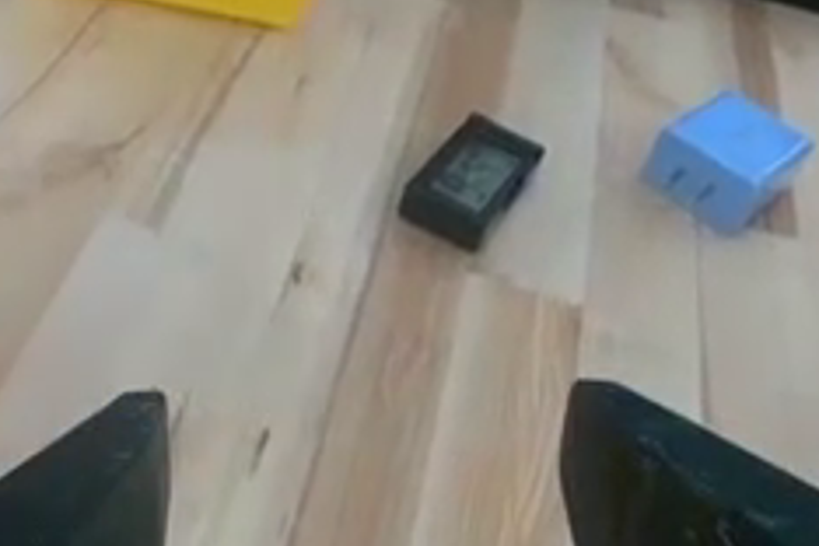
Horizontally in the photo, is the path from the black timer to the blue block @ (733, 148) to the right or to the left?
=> right
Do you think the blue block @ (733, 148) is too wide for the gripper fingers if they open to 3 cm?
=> yes
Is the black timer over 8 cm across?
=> no
